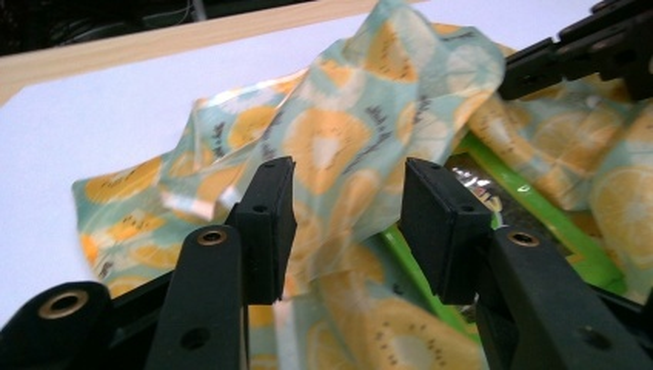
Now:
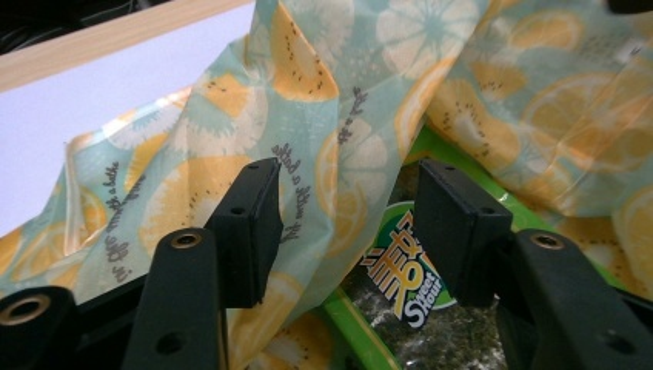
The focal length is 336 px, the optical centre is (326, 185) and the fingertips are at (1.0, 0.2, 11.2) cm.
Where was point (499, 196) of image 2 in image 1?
[519, 186]
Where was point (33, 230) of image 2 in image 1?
[172, 157]
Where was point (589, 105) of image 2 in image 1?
[574, 132]
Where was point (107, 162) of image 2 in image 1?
[216, 121]
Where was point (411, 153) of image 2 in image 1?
[458, 147]
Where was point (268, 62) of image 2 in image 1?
[361, 59]
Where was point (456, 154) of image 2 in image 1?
[487, 151]
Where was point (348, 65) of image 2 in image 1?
[422, 79]
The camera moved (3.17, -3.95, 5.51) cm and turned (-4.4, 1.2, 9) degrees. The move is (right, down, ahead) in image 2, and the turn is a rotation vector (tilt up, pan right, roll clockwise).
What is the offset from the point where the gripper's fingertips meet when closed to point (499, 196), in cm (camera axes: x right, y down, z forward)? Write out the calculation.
Match in image 1: (519, 186)
Lens distortion: small
With the camera's turn undone = (519, 186) rotated by (4.4, -1.2, -9) degrees = (507, 131)
Shift in y = 131 - 196 = -65 px
Pixels from centre = 131 - 185 = -54 px
Depth = (focal length * move down - pixels from centre * move ahead) / shift = (336 * (-3.95) - (-54) * 5.51) / (-65) = (-1327.2 - (-297.54)) / (-65) = -1029.66 / (-65) = 15.8 cm
Right of the camera = (x - centre x) * depth / focal length = (499 - 326) * 15.8 / 336 = 8.1 cm
Down from the camera = (y - centre y) * depth / focal length = (196 - 185) * 15.8 / 336 = 0.5 cm
From the fingertips = (right, down, depth) - fingertips = (8.1, 0.5, 15.8) - (1.0, 0.2, 11.2) = (7.1, 0.3, 4.6) cm
Would closing now pinch that exact spot? no
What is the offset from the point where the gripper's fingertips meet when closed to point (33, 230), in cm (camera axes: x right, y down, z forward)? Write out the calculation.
Match in image 1: (172, 157)
Lens distortion: small
With the camera's turn undone = (172, 157) rotated by (4.4, -1.2, -9) degrees = (158, 156)
Shift in x = 158 - 33 = 125 px
Pixels from centre = 158 - 326 = -168 px
Depth = (focal length * move right - pixels from centre * move ahead) / shift = (336 * 3.17 - (-168) * 5.51) / 125 = (1065.12 - (-925.68)) / 125 = 1990.8 / 125 = 15.9 cm
Right of the camera ~ -14.1 cm
Down from the camera ~ 2.2 cm
From the fingertips = (right, down, depth) - fingertips = (-14.1, 2.2, 15.9) - (1.0, 0.2, 11.2) = (-15.1, 2.0, 4.7) cm
Would closing now pinch that exact spot? no
